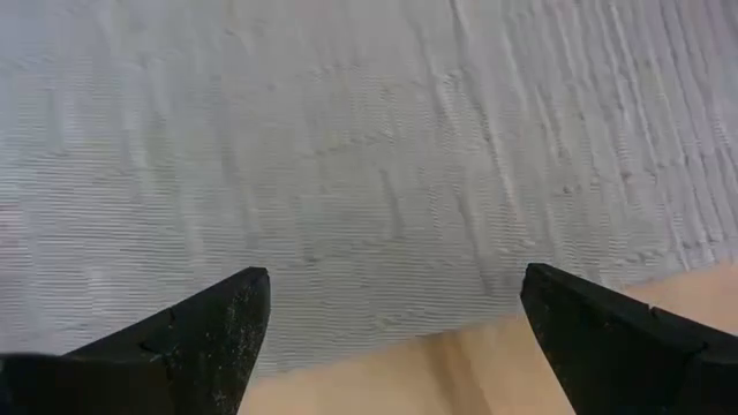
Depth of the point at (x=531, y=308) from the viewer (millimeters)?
101 millimetres
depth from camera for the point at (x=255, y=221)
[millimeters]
118 millimetres
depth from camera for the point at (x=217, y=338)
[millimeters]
75 millimetres
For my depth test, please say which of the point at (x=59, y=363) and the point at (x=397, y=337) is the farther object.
the point at (x=397, y=337)
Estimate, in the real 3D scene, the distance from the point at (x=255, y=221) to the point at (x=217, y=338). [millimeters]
49 millimetres
